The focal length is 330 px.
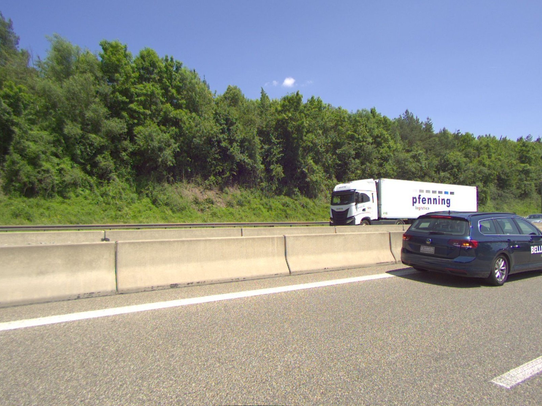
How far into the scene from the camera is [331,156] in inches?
1957

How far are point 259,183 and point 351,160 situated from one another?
53.2 feet

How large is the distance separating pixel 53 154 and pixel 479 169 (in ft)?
229

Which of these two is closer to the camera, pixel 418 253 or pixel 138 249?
pixel 138 249

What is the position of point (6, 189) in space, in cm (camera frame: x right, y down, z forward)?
(-2203, -106, 2673)

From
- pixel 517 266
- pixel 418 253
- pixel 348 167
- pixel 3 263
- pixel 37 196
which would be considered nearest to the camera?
pixel 3 263

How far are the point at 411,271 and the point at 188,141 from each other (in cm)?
3375

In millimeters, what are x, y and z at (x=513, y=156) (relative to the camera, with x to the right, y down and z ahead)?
(57172, -10520, 81987)

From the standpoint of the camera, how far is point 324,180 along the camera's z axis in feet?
160

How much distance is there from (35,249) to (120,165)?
102 ft

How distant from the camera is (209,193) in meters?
37.2

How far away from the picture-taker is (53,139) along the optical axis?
1162 inches

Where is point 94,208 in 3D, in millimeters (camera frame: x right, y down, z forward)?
(-15186, 465, 27903)

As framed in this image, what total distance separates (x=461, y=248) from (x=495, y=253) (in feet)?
3.50

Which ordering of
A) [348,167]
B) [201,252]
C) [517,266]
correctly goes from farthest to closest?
1. [348,167]
2. [517,266]
3. [201,252]

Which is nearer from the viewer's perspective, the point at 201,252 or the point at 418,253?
the point at 201,252

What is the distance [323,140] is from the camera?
47635mm

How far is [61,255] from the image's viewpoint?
5.13 metres

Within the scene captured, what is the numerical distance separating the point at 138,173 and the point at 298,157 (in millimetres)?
19326

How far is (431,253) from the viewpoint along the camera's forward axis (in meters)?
6.77

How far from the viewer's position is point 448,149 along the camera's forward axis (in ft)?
224

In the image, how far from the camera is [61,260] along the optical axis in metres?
5.07

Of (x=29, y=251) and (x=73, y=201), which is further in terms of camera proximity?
(x=73, y=201)
